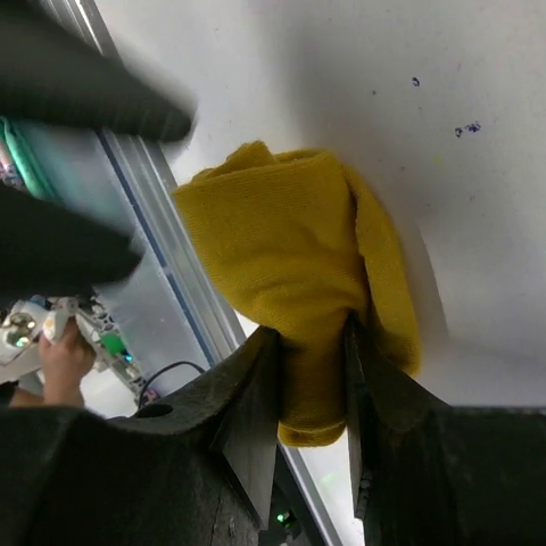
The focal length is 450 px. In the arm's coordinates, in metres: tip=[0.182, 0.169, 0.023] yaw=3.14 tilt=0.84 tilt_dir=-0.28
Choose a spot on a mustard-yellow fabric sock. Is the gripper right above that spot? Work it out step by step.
Mustard-yellow fabric sock: pixel (296, 243)
Going straight down, the gripper lands at: (350, 302)
Offset right in the image ≈ 0.002 m
Offset up in the image ≈ 0.037 m
Image right, in the arm's axes = (cos(yaw), sin(yaw)) = (cos(3.14), sin(3.14)) = (-1.000, 0.002)
Image up, in the arm's axes = (-sin(yaw), cos(yaw)) = (-0.002, -1.000)
Move = offset right × image right + offset up × image up = 0.002 × (-1.000, 0.002) + 0.037 × (-0.002, -1.000) = (-0.002, -0.037) m
Goal = tip + move = (0.182, 0.169) + (-0.002, -0.037) = (0.180, 0.132) m
Length of the move = √((-0.002)² + (-0.037)²) = 0.037 m
Lined up (within 0.02 m)? 0.037 ≥ 0.02, so no
